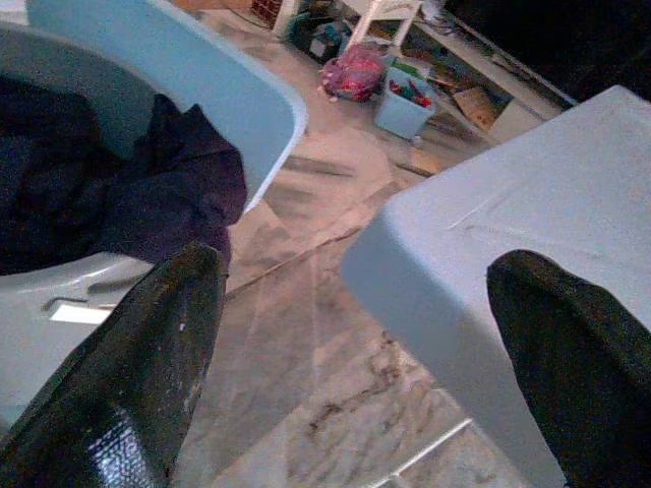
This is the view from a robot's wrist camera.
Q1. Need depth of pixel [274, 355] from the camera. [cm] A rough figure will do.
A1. Pixel [274, 355] sits about 93 centimeters away.

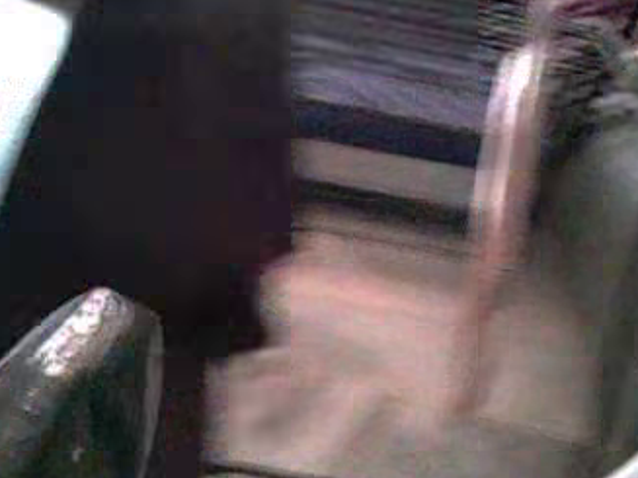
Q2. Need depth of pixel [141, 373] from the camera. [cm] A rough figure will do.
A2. Pixel [141, 373] sits about 9 centimeters away.

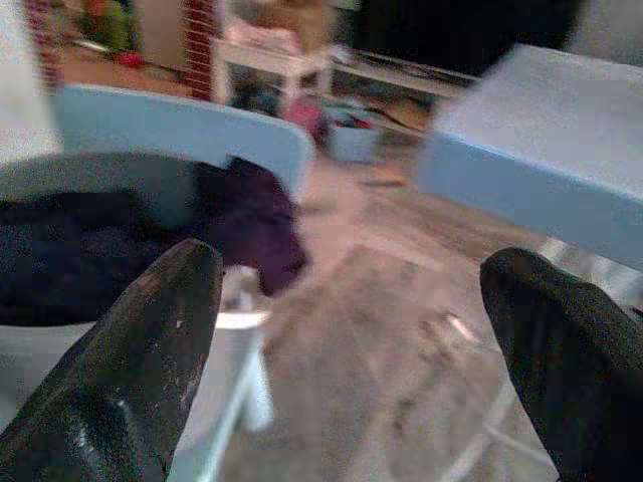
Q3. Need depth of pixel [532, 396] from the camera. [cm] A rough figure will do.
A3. Pixel [532, 396] sits about 8 centimeters away.

